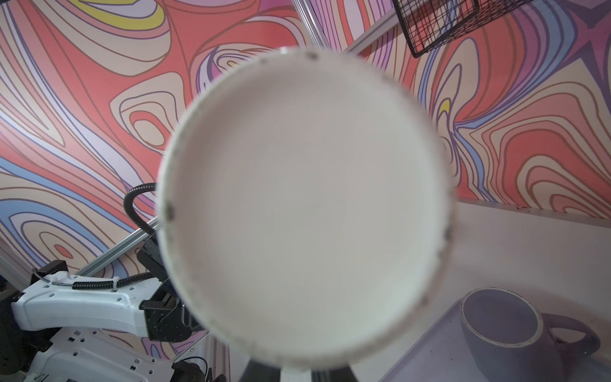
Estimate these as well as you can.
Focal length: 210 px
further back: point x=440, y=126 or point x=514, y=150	Point x=440, y=126
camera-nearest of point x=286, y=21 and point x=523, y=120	Point x=523, y=120
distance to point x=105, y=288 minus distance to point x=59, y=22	-20.9cm
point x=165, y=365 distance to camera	38.8cm
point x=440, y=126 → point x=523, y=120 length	15.8cm
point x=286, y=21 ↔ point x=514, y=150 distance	69.2cm
